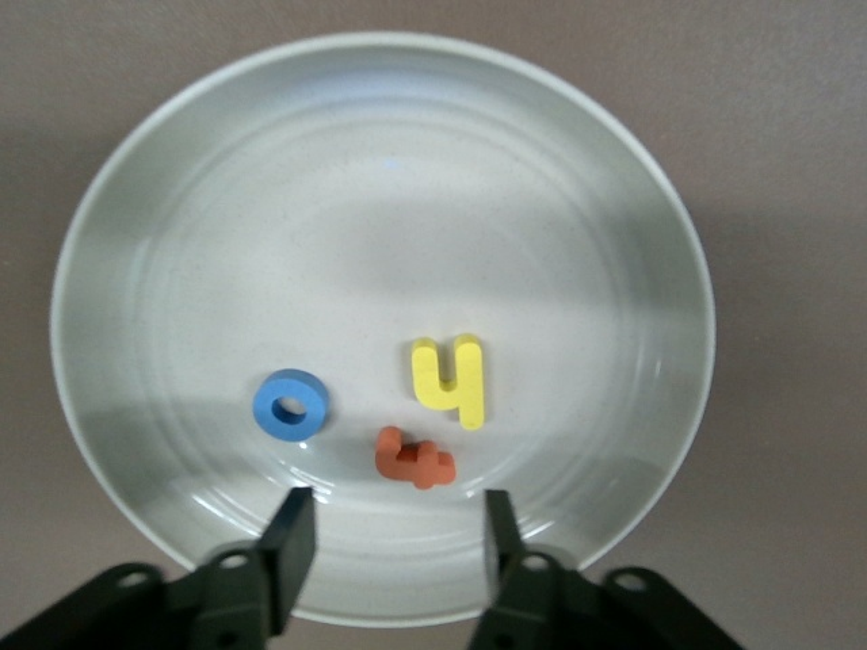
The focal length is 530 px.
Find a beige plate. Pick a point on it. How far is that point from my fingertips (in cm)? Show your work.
Where the fingertips would meet: at (402, 517), depth ≈ 16.4 cm
Beige plate: at (178, 230), depth ≈ 15.6 cm
Ahead = object depth - fingertip depth = 15.6 - 16.4 = -0.8 cm
Right of the fingertips ≈ -6.7 cm
Down from the fingertips ≈ -8.9 cm
Total distance = √(ahead² + right² + down²) = √((-0.8)² + (-6.7)² + (-8.9)²) = 11.2 cm
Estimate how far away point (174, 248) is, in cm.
15.8
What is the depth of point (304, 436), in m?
0.18
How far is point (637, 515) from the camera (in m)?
0.18
